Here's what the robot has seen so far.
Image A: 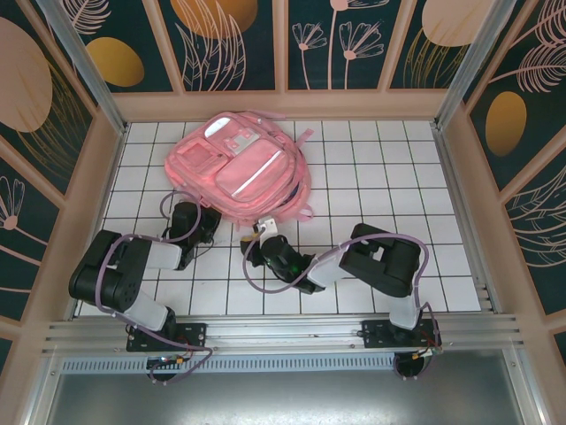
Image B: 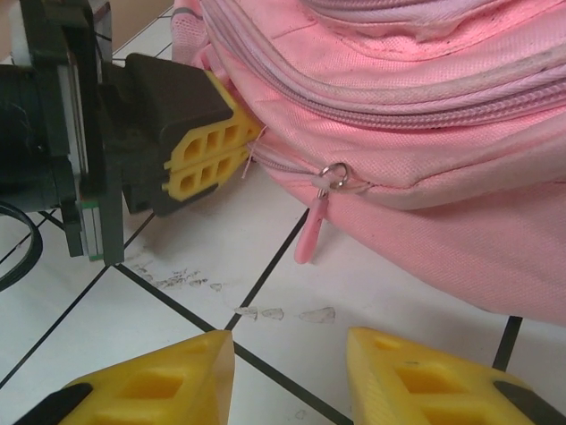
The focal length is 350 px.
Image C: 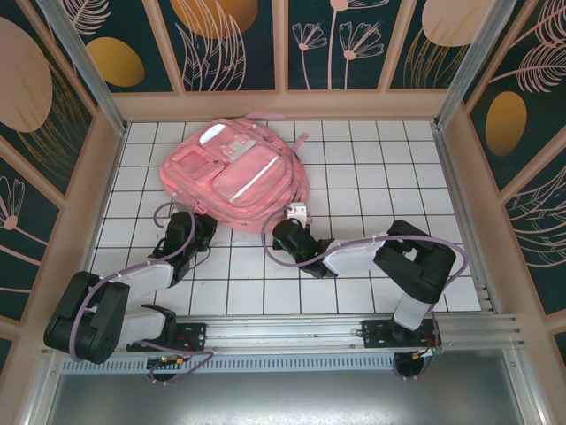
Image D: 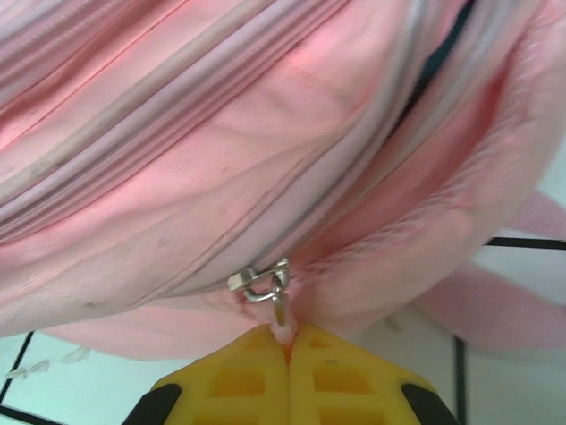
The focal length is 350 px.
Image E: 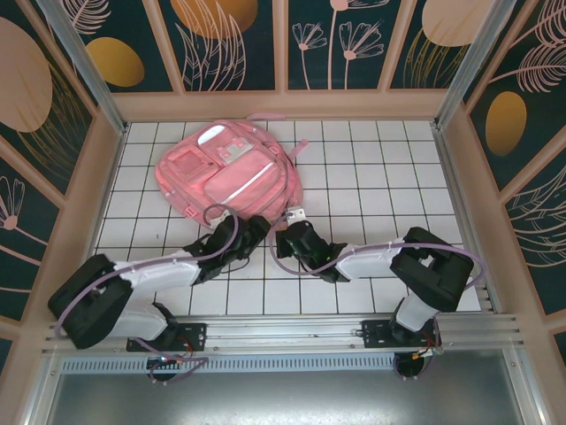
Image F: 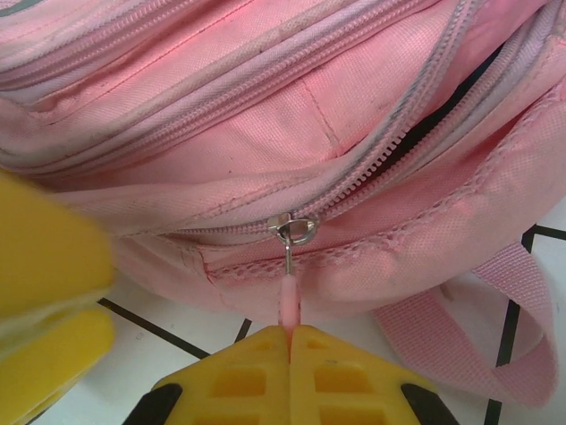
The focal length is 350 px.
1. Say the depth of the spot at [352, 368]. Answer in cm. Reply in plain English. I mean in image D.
Depth: 7.0 cm.
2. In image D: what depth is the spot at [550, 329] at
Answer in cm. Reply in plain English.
It's 11.8 cm away.
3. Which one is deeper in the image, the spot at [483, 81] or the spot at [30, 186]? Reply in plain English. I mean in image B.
It's the spot at [30, 186].
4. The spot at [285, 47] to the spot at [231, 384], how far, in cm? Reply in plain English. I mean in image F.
~8.8 cm
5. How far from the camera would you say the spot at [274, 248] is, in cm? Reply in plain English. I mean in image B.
Around 18.0 cm.
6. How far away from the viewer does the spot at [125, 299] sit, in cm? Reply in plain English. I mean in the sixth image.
Roughly 18.8 cm from the viewpoint.
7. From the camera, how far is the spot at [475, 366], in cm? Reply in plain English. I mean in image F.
Looks like 12.6 cm.
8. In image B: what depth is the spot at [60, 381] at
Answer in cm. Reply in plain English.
Looks like 17.4 cm.
